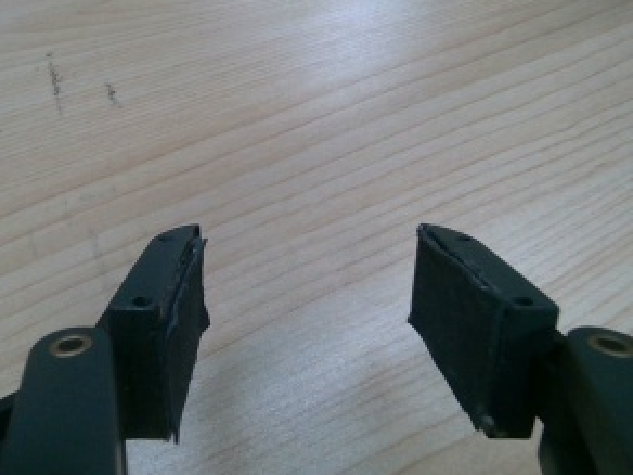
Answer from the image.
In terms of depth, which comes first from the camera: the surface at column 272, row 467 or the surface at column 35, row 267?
surface at column 272, row 467

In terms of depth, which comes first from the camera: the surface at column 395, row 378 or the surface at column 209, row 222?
surface at column 395, row 378

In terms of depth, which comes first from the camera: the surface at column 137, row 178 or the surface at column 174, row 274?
surface at column 174, row 274

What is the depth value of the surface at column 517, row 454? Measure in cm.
12.2

